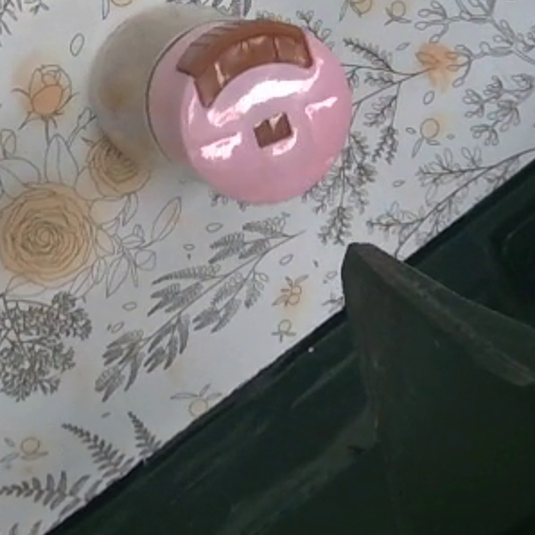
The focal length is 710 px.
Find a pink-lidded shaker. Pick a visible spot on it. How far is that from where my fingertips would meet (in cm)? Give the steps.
Where the fingertips would meet: at (166, 258), depth: about 14.9 cm
Pink-lidded shaker: at (241, 103), depth: about 17.5 cm
Forward = object depth - fingertip depth = 17.5 - 14.9 = 2.6 cm
Right of the fingertips: about 1.8 cm
Down from the fingertips: about -3.5 cm
Total distance = sqrt(forward^2 + right^2 + down^2) = sqrt(2.6^2 + 1.8^2 + (-3.5)^2) = 4.7 cm
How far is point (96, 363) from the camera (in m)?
0.293
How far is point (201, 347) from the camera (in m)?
0.303
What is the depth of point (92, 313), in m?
0.288
